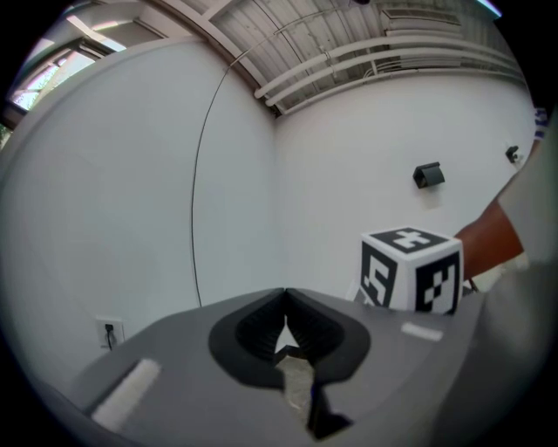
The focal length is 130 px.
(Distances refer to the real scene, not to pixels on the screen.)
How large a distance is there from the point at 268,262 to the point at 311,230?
1.244ft

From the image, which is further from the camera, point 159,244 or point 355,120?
point 355,120

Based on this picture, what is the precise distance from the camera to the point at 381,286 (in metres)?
0.078

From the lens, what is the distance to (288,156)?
1236 mm

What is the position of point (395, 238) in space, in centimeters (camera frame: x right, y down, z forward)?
(9.4, 1.3, 8.7)

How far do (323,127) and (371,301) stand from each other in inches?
58.04

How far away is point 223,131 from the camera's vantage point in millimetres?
724

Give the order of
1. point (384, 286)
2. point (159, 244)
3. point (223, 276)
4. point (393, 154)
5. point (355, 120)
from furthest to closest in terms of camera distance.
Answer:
point (355, 120) → point (393, 154) → point (223, 276) → point (159, 244) → point (384, 286)

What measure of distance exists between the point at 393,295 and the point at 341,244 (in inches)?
32.78

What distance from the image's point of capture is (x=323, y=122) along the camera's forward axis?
3.699ft

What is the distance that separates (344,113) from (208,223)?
1537mm

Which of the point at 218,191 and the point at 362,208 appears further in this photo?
the point at 362,208

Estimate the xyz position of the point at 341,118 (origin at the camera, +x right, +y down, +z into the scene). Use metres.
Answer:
(0.602, -1.031, 1.028)

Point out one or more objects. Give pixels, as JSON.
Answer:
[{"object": "marker cube", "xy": [409, 270]}, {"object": "white wall", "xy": [131, 202]}]

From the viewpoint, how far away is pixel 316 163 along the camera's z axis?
105.3 centimetres

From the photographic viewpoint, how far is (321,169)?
3.344 ft

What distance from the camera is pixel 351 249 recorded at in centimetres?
78.0

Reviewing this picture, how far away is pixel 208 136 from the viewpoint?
61.7 cm
